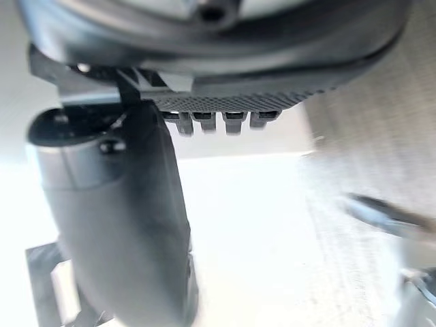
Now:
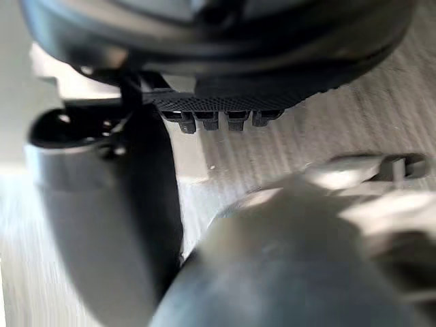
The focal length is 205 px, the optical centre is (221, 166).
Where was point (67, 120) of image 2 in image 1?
on the gripper
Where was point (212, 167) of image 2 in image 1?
[322, 139]
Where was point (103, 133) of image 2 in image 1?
on the gripper
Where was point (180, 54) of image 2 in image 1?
on the gripper
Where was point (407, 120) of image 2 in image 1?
out of view
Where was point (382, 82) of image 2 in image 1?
out of view
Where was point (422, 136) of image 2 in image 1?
out of view
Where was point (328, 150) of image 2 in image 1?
out of view
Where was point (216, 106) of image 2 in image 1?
on the gripper
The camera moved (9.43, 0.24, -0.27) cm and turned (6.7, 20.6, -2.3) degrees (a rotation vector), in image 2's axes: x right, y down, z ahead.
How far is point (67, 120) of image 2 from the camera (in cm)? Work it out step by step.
Same point in image 1: it moves with the camera, so can't triangulate
Estimated depth ~ 4.8 cm
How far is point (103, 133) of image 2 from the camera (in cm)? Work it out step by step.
Same point in image 1: it moves with the camera, so can't triangulate
Estimated depth ~ 4.7 cm
